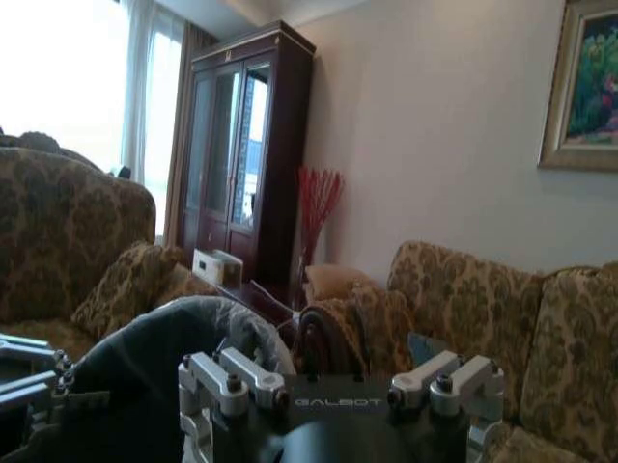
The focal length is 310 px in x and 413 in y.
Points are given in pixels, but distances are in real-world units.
pixel 597,257 to pixel 126,216 dist ... 7.8 feet
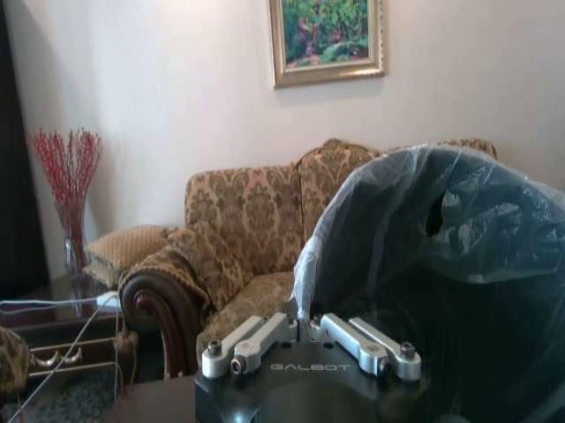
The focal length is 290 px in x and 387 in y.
pixel 355,216 to pixel 456,162 dist ... 0.3 feet
